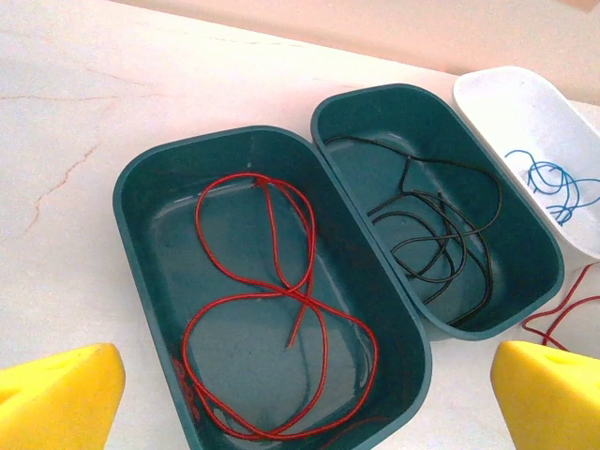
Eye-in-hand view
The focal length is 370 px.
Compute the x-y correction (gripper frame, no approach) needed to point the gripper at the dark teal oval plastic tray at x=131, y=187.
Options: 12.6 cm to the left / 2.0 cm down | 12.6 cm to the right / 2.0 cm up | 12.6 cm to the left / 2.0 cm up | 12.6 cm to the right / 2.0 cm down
12.6 cm to the left / 2.0 cm down

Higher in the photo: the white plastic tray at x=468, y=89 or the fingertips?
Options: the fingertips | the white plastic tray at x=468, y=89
the white plastic tray at x=468, y=89

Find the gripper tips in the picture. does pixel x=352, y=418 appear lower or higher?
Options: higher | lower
lower

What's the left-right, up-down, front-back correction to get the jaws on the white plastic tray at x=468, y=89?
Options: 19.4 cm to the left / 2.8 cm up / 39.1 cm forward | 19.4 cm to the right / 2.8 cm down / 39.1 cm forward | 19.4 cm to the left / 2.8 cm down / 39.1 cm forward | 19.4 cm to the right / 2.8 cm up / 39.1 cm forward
19.4 cm to the right / 2.8 cm up / 39.1 cm forward

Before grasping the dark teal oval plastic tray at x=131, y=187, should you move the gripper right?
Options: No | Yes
No

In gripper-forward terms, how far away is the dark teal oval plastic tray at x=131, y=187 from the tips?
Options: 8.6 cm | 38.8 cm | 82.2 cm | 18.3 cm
18.3 cm

